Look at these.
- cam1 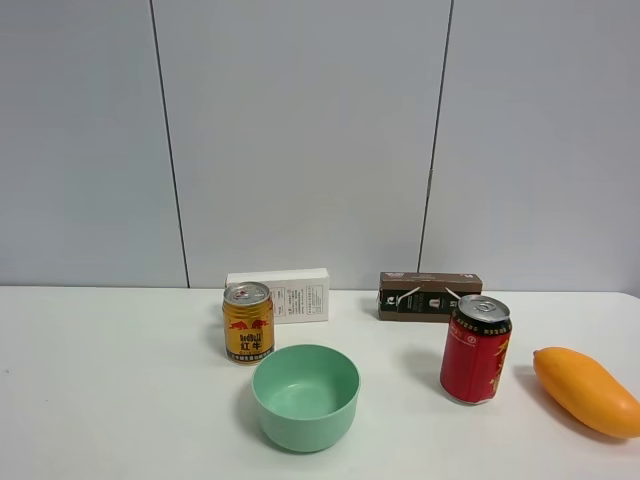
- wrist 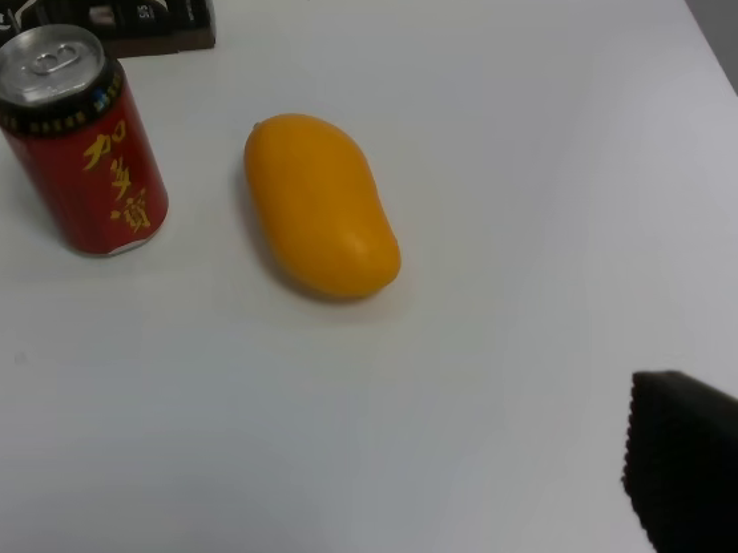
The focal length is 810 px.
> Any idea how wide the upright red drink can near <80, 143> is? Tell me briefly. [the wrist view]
That'd be about 6.1 centimetres.
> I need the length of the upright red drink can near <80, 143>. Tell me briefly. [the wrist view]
That's around 12.0 centimetres.
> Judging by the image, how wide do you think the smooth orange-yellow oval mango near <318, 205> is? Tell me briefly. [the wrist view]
My estimate is 6.4 centimetres.
